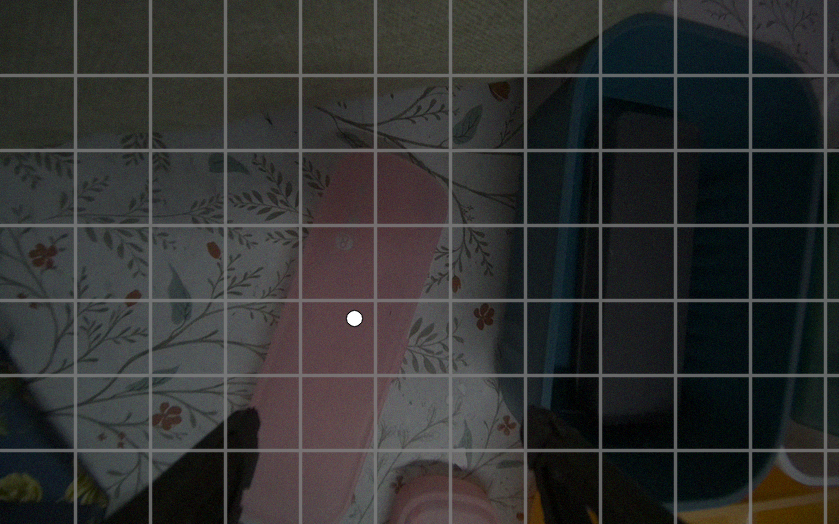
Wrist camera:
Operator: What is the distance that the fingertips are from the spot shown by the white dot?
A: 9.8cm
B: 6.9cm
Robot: A: 9.8cm
